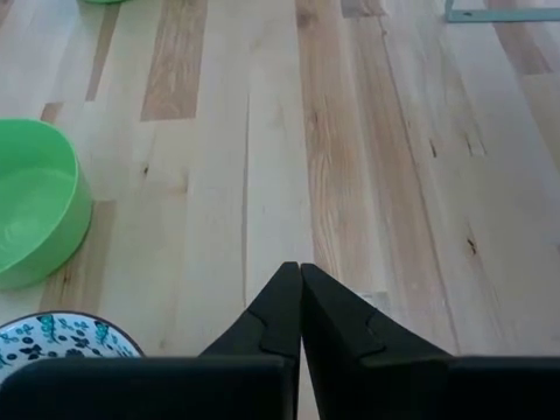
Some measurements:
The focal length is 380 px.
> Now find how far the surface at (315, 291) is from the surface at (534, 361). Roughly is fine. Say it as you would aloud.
Fifty-two millimetres.
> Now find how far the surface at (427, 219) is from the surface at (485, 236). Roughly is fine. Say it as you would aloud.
Thirty-eight millimetres.
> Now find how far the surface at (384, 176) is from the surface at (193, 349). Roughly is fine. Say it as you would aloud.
One hundred seventy-five millimetres.
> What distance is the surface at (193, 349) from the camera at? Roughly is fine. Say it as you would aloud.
Two hundred twenty-four millimetres.
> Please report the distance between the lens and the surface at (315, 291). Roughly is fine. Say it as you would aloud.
Eighty-seven millimetres.
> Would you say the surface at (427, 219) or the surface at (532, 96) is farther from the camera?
The surface at (532, 96).
